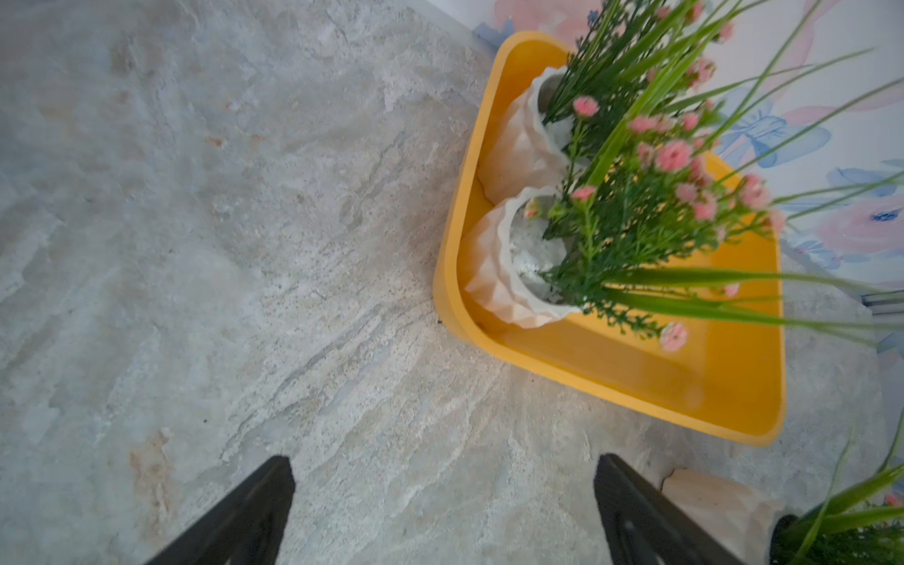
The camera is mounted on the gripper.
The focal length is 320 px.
### Tell me the sideways distance I'd have to cover to line up with the yellow box @ (714, 387). A rough figure will do.
0.29 m right

### What is the fingertip distance to the white ribbed pot @ (494, 285)? A rough figure will do.
0.13 m

### find the forward offset of the yellow box @ (714, 387) from the fingertips along the gripper's pointing direction
A rough figure will do.
0.19 m

